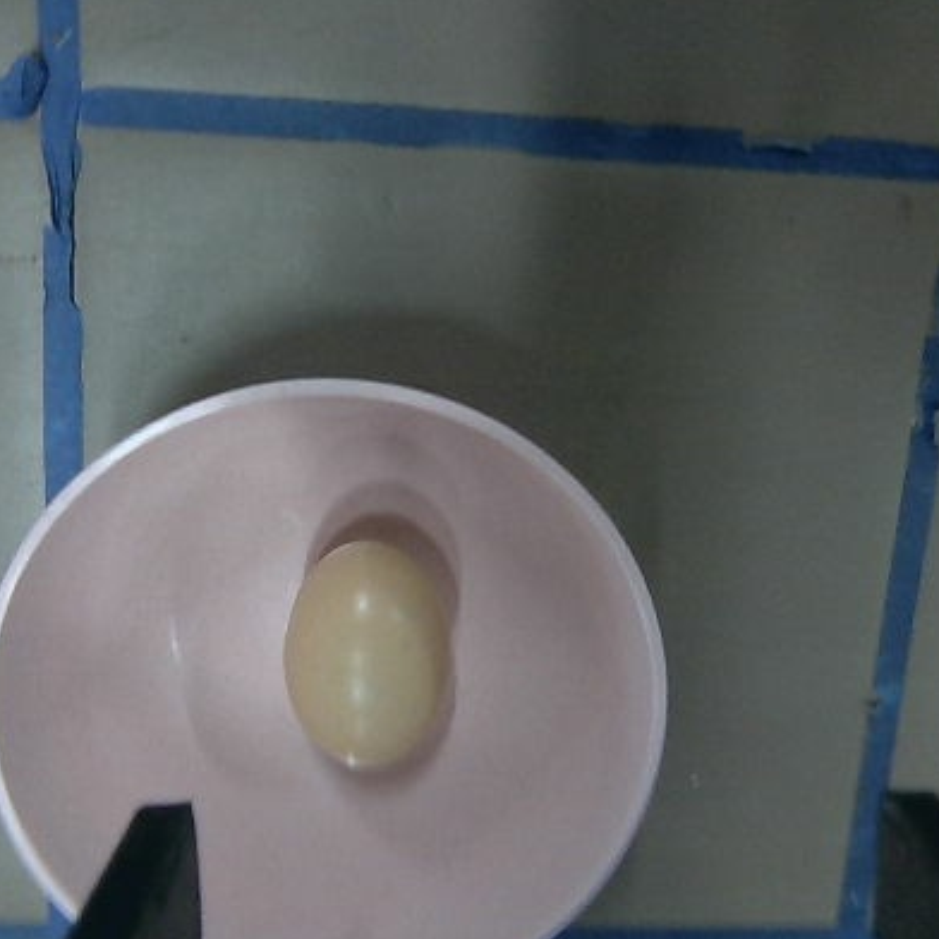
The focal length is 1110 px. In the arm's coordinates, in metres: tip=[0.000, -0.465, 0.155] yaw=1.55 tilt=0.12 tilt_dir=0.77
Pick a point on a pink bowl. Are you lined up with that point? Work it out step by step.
Pink bowl: pixel (130, 683)
Where the gripper would land: (447, 543)
Gap right in the picture: about -0.083 m
Gap up in the picture: about -0.030 m
Picture right, in the arm's axes = (cos(yaw), sin(yaw)) = (cos(1.55), sin(1.55)) = (0.021, 1.000)
Picture up, in the arm's axes = (-sin(yaw), cos(yaw)) = (-1.000, 0.021)
Move = gap right * picture right + gap up * picture up = -0.083 * (0.021, 1.000) + (-0.030) * (-1.000, 0.021) = (0.028, -0.084) m
New position = tip + move = (0.000, -0.465) + (0.028, -0.084) = (0.028, -0.549) m
Length of the move = sqrt(0.028^2 + (-0.084)^2) = 0.089 m
Lined up (within 0.02 m)? 0.089 >= 0.02, so no
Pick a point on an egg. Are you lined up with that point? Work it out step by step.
Egg: pixel (370, 628)
Where the gripper would land: (447, 543)
Gap right in the picture: about -0.022 m
Gap up in the picture: about -0.012 m
Picture right, in the arm's axes = (cos(yaw), sin(yaw)) = (cos(1.55), sin(1.55)) = (0.021, 1.000)
Picture up, in the arm's axes = (-sin(yaw), cos(yaw)) = (-1.000, 0.021)
Move = gap right * picture right + gap up * picture up = -0.022 * (0.021, 1.000) + (-0.012) * (-1.000, 0.021) = (0.012, -0.022) m
New position = tip + move = (0.000, -0.465) + (0.012, -0.022) = (0.012, -0.487) m
Length of the move = sqrt(0.012^2 + (-0.022)^2) = 0.025 m
Lined up (within 0.02 m)? 0.025 >= 0.02, so no
